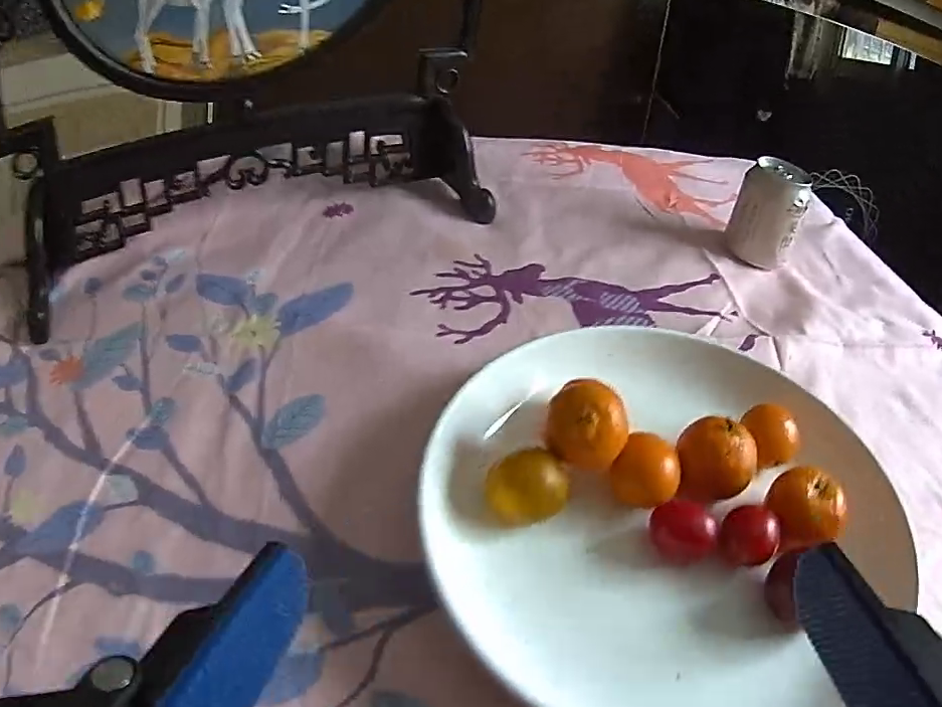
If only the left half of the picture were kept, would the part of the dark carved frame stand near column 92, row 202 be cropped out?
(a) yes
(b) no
b
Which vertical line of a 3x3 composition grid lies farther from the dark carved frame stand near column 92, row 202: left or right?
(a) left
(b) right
b
